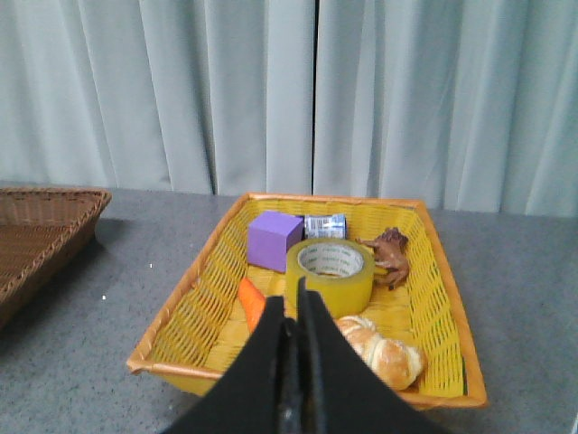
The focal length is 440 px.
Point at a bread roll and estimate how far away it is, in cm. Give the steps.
Location: (396, 362)
Edges: (353, 316), (416, 379)
Apparent span = √((416 − 353)² + (379 − 316)²) = 89 px
Physical span ≈ 8.4 cm
Distance = focal length × physical span ÷ apparent span = 440 × 8.4 ÷ 89 = 41.5 cm
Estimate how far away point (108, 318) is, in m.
0.54
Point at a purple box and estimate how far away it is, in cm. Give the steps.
Location: (274, 231)
Edges: (267, 267), (279, 213)
Apparent span = √((279 − 267)² + (267 − 213)²) = 55 px
Physical span ≈ 7.9 cm
Distance = focal length × physical span ÷ apparent span = 440 × 7.9 ÷ 55 = 63.2 cm
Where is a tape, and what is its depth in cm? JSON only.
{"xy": [336, 267], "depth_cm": 59.1}
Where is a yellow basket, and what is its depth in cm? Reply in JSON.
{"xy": [193, 339], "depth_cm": 44.8}
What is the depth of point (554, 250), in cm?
67.9
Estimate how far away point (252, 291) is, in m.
0.52
